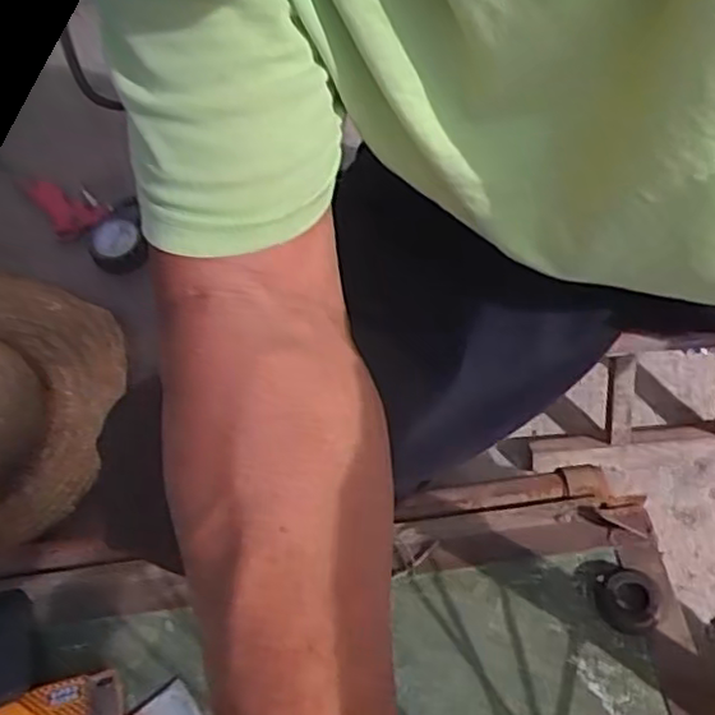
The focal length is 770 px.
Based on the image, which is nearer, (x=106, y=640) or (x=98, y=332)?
(x=106, y=640)

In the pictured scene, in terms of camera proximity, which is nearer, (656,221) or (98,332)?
(656,221)

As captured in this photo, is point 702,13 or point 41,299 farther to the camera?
point 41,299

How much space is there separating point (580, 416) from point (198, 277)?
0.645 m

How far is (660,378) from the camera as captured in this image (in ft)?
2.869

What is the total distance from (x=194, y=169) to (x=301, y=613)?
0.528ft

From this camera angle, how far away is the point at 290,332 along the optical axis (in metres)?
0.304

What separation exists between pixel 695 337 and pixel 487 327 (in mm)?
213

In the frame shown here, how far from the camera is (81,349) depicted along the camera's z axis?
1.002m

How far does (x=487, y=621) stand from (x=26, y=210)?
903 mm

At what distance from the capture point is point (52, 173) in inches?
44.08

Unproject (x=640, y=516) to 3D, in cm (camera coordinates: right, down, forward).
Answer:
(19.6, 11.0, 53.1)

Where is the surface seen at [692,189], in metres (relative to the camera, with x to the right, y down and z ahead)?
(0.110, -0.055, 0.252)

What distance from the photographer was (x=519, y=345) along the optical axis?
0.457 metres

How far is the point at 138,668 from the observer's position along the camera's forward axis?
494 millimetres

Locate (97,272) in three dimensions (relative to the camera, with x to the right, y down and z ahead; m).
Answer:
(-0.346, -0.113, 1.022)

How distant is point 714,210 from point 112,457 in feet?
2.142

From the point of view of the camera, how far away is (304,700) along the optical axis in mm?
209

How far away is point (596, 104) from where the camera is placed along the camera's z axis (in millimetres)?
245

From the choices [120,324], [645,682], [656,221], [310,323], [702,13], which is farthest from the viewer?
[120,324]

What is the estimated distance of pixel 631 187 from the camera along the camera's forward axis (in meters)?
0.260

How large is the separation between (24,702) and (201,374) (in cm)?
30.5

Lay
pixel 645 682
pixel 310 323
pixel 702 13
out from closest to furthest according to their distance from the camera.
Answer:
pixel 702 13
pixel 310 323
pixel 645 682
